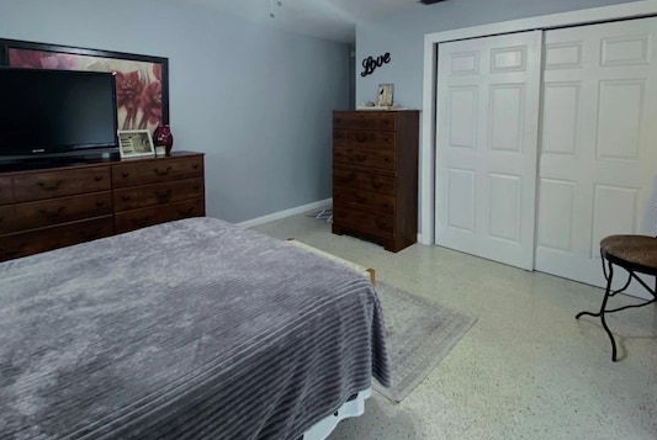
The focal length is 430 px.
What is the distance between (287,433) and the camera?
1339mm

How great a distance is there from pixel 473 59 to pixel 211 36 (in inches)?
98.4

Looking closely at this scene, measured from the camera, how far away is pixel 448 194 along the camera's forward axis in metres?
4.23

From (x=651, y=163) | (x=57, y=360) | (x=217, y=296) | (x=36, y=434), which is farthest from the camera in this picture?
(x=651, y=163)

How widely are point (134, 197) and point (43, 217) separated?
0.65 m

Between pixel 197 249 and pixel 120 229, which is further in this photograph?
pixel 120 229

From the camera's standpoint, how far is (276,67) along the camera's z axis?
491 cm

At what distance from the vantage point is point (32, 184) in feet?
8.92

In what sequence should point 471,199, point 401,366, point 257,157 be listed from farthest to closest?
1. point 257,157
2. point 471,199
3. point 401,366

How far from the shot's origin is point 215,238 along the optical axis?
6.97 ft

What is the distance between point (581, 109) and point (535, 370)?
2.06 m

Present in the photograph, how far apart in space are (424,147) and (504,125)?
77 cm

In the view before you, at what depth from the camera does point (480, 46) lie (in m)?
3.71

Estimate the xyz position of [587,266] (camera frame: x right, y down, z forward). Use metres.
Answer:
(2.00, 0.36, 3.46)

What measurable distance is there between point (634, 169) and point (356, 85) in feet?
8.76

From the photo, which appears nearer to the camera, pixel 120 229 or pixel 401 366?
pixel 401 366

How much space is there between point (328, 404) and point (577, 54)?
3.17 m

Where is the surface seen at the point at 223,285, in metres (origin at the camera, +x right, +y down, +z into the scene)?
(-0.40, 0.24, 1.60)

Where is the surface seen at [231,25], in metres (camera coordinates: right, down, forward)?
(-1.01, -2.01, 4.30)

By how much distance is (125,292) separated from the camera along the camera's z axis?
1521 millimetres

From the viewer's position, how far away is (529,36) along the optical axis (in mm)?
3426

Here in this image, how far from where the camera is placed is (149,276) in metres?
1.66
